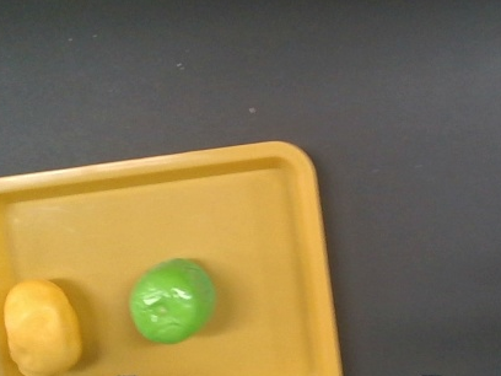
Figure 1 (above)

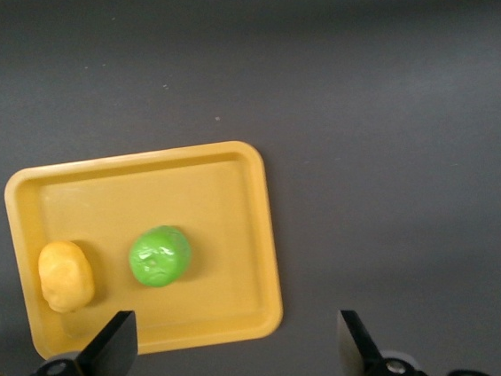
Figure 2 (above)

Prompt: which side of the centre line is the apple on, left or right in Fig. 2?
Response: left

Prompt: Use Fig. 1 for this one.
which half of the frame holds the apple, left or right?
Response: left

